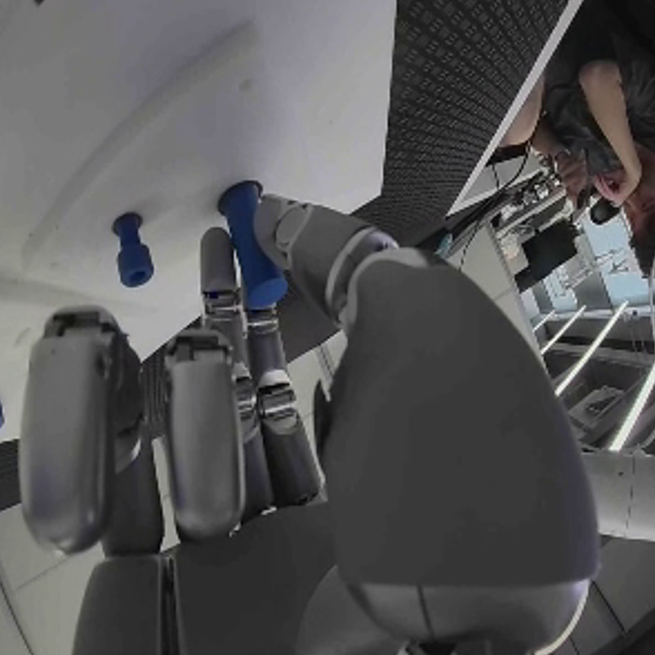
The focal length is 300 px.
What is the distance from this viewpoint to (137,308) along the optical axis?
0.163 m

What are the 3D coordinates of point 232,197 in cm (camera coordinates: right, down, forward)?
(-4.1, -4.6, 12.4)

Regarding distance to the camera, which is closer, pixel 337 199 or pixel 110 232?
pixel 110 232

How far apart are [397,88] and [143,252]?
0.430ft

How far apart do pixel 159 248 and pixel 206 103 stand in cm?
6.9

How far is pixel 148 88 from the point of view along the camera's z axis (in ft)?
0.210

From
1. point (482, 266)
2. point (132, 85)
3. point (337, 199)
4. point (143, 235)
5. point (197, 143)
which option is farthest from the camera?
point (482, 266)

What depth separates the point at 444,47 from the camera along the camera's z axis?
0.117m

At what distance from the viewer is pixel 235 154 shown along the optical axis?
0.109 meters

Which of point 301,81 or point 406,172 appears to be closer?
point 301,81

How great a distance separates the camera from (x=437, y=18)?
0.325 feet

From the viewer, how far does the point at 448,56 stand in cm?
12.4

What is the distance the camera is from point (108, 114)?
6.2cm

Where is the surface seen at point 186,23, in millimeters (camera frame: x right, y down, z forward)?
(-35, -61, 56)

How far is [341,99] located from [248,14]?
0.195 ft

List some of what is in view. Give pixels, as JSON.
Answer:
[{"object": "small blue peg", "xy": [248, 239]}]

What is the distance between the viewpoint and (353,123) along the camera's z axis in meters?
0.135

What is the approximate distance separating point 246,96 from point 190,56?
0.026m
